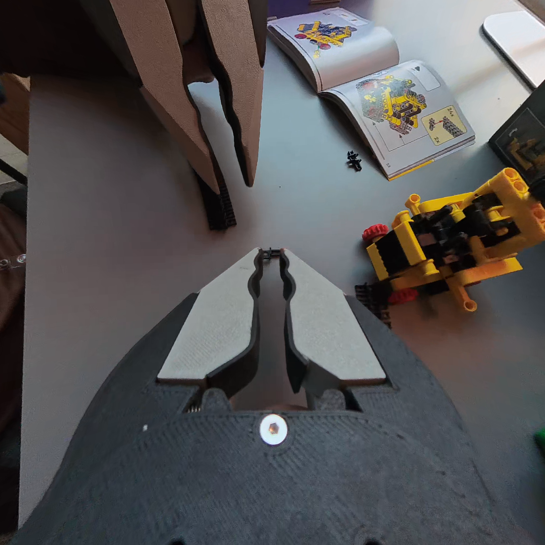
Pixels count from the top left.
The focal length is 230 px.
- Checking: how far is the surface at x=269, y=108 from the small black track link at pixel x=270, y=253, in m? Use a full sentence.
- A straight line from the surface at x=269, y=108 to the small black track link at pixel x=270, y=253 would be 0.153 m long.
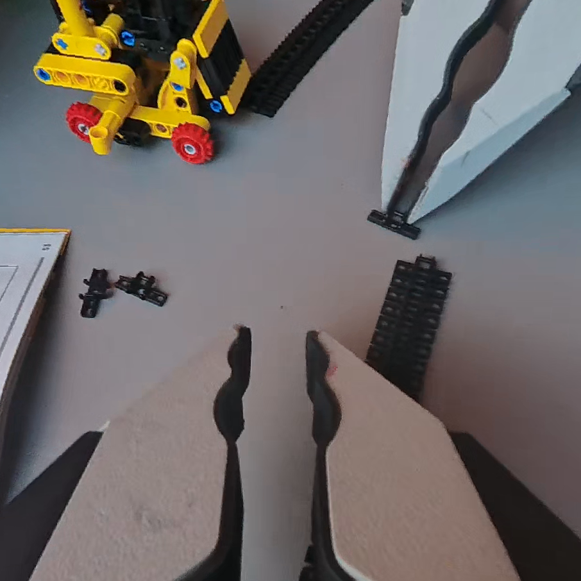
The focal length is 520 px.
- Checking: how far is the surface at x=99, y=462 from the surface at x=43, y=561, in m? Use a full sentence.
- A straight line from the surface at x=99, y=462 to the surface at x=43, y=561 would be 0.020 m long.
